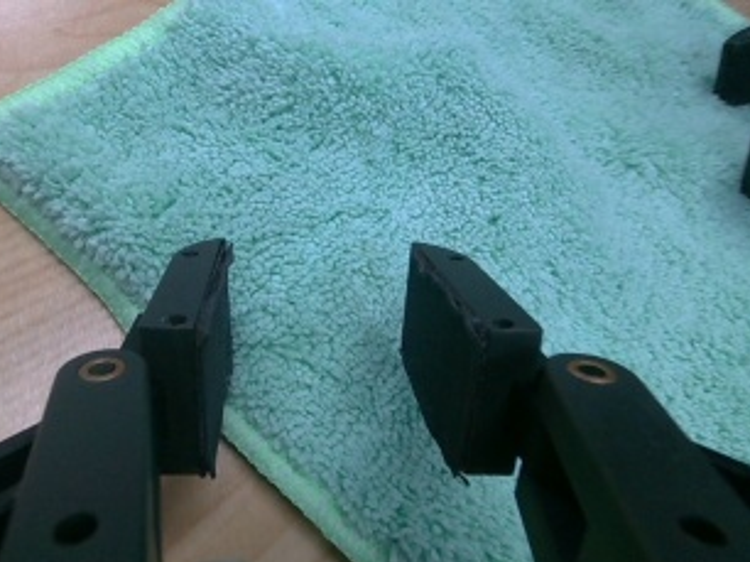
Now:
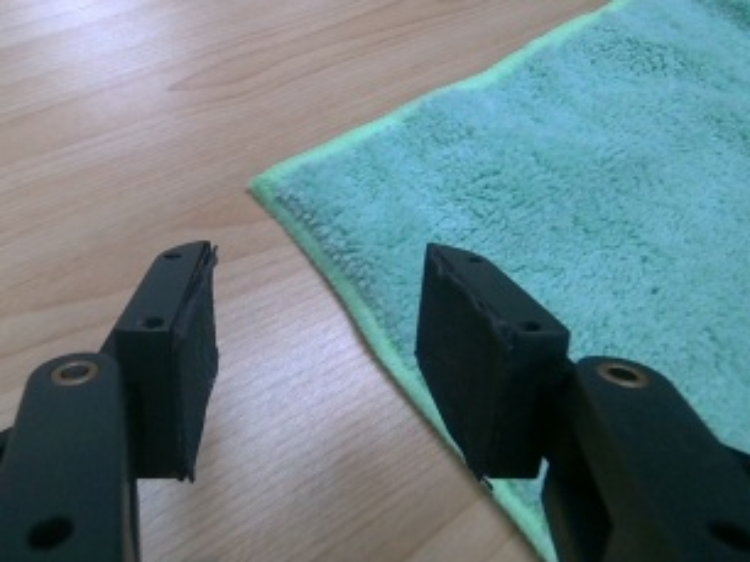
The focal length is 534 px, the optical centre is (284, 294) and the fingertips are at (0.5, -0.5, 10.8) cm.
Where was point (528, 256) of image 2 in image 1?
[342, 199]
